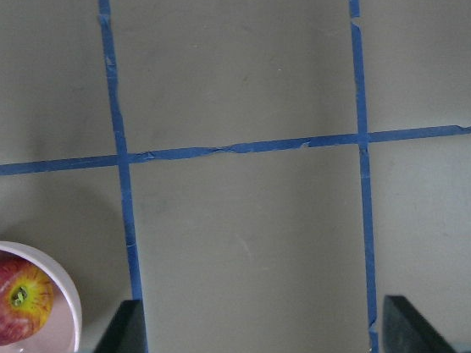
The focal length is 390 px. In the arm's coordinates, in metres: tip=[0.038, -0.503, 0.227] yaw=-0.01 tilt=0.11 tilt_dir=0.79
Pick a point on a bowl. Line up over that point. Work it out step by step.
Bowl: at (57, 339)
Where the gripper would land: (228, 221)
Error right in the image ≈ -0.167 m
Error up in the image ≈ -0.112 m
Image right, in the arm's axes = (cos(yaw), sin(yaw)) = (cos(-0.01), sin(-0.01)) = (1.000, -0.010)
Image up, in the arm's axes = (-sin(yaw), cos(yaw)) = (0.010, 1.000)
Move = error right * image right + error up * image up = -0.167 * (1.000, -0.010) + (-0.112) * (0.010, 1.000) = (-0.168, -0.110) m
New position = tip + move = (0.038, -0.503) + (-0.168, -0.110) = (-0.130, -0.613) m
Distance to move = sqrt((-0.168)^2 + (-0.110)^2) = 0.201 m
Already lined up (within 0.02 m)? 0.201 >= 0.02, so no
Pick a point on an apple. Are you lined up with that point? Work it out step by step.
Apple: at (6, 295)
Where the gripper would land: (228, 221)
Error right in the image ≈ -0.183 m
Error up in the image ≈ -0.047 m
Image right, in the arm's axes = (cos(yaw), sin(yaw)) = (cos(-0.01), sin(-0.01)) = (1.000, -0.010)
Image up, in the arm's axes = (-sin(yaw), cos(yaw)) = (0.010, 1.000)
Move = error right * image right + error up * image up = -0.183 * (1.000, -0.010) + (-0.047) * (0.010, 1.000) = (-0.183, -0.045) m
New position = tip + move = (0.038, -0.503) + (-0.183, -0.045) = (-0.145, -0.548) m
Distance to move = sqrt((-0.183)^2 + (-0.045)^2) = 0.188 m
Lined up (within 0.02 m)? 0.188 >= 0.02, so no
